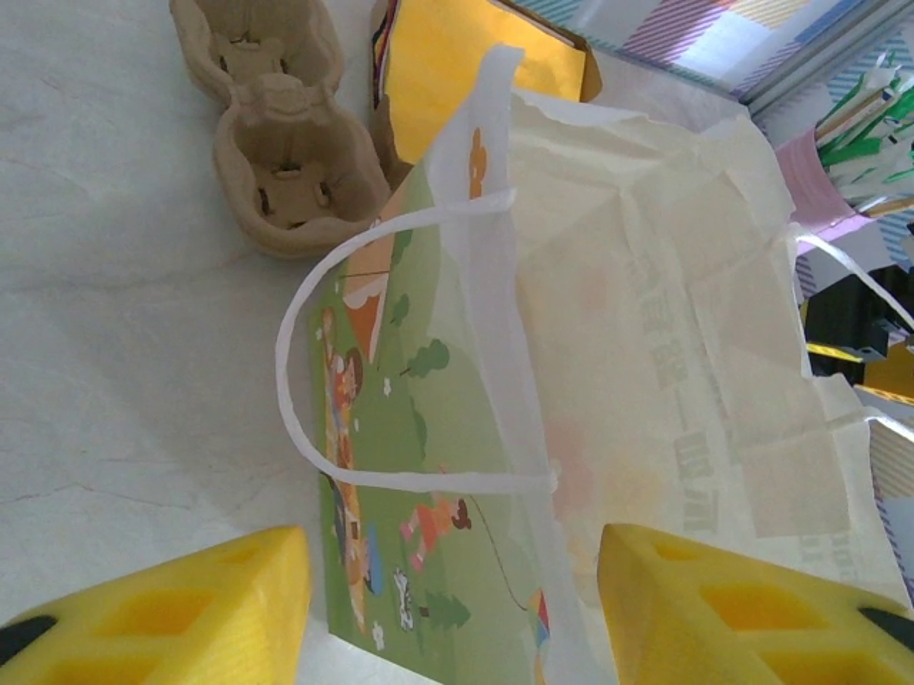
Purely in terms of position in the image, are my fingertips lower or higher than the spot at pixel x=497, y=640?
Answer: Higher.
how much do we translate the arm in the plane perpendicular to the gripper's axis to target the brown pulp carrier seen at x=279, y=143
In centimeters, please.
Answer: Left 11.5 centimeters and up 2.9 centimeters.
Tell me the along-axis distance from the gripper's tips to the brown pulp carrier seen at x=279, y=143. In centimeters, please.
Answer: Approx. 33.3 centimeters.
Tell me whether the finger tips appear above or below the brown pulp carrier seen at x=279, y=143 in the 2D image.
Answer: Below.
